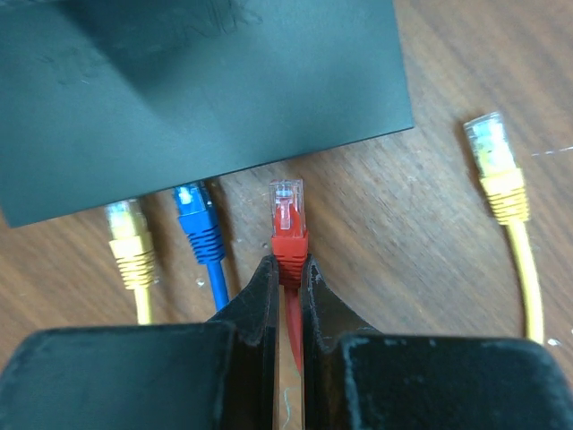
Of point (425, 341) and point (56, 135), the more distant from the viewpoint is point (56, 135).
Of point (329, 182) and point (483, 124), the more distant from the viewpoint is point (329, 182).
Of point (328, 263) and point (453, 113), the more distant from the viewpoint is point (328, 263).
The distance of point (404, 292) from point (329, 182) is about 60 millimetres.
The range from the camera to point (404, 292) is 156 millimetres.
